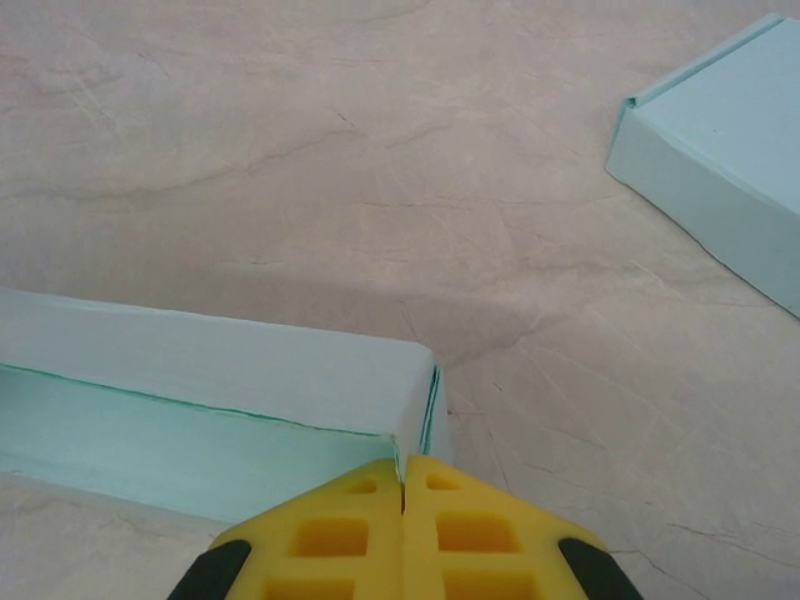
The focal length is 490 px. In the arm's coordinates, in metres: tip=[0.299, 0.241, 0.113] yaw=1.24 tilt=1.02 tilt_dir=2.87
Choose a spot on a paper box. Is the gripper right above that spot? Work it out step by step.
Paper box: at (706, 143)
Spot straight below the gripper: (433, 545)
Error right in the picture ≈ 0.128 m
Error up in the picture ≈ 0.149 m
Picture right, in the arm's axes = (cos(yaw), sin(yaw)) = (cos(1.24), sin(1.24)) = (0.325, 0.946)
Picture up, in the arm's axes = (-sin(yaw), cos(yaw)) = (-0.946, 0.325)
Move = error right × picture right + error up × picture up = 0.128 × (0.325, 0.946) + 0.149 × (-0.946, 0.325) = (-0.099, 0.170) m
New position = tip + move = (0.299, 0.241) + (-0.099, 0.170) = (0.200, 0.411) m
Length of the move = √((-0.099)² + 0.170²) = 0.197 m
Lined up (within 0.02 m)? 0.197 ≥ 0.02, so no
